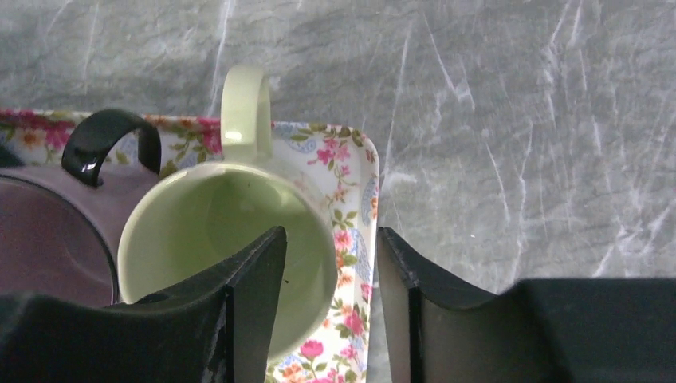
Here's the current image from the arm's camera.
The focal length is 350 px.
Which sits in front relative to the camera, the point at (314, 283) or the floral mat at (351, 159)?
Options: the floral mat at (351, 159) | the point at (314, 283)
the point at (314, 283)
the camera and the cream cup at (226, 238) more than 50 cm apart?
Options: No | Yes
No
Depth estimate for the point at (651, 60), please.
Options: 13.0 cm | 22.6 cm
22.6 cm
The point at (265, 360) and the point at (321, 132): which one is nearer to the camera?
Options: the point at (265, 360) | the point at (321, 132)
the point at (265, 360)
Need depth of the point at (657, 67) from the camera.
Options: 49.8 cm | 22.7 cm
22.7 cm
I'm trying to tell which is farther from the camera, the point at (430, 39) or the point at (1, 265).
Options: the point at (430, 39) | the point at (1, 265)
the point at (430, 39)
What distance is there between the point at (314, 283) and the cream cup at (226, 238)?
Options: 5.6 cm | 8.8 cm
8.8 cm
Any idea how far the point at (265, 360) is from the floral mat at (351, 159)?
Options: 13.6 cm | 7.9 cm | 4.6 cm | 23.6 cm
13.6 cm
